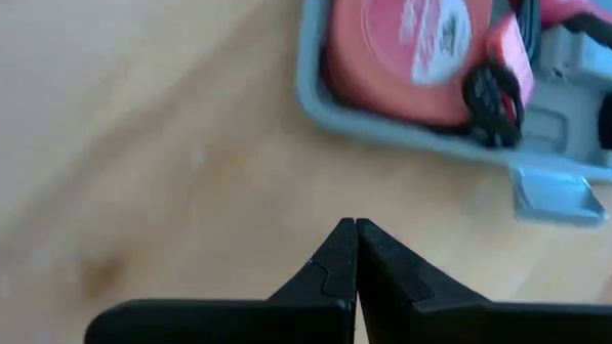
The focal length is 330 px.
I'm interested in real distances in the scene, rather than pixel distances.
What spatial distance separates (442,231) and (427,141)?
0.04 meters

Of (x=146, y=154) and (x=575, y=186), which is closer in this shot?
(x=146, y=154)

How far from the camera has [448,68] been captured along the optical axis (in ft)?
0.39

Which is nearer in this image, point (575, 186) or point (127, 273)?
point (127, 273)

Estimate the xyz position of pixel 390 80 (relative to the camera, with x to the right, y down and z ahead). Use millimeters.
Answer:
(29, -32, 114)

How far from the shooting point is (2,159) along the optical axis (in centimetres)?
10.3

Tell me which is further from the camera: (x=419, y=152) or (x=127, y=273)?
(x=419, y=152)

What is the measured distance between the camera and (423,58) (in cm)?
11.6

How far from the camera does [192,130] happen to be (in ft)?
0.39

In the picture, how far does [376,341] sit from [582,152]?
15.6 cm

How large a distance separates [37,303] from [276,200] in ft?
0.27

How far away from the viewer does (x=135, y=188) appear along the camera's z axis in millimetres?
113

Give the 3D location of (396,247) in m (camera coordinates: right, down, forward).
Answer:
(0.022, 0.019, 0.081)

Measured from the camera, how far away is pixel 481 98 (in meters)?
0.12

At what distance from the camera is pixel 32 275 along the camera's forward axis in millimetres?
105

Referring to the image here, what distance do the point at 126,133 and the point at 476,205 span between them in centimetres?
14.6

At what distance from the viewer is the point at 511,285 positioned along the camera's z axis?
155 mm

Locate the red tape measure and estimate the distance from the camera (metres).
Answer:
(414, 44), 0.115 metres
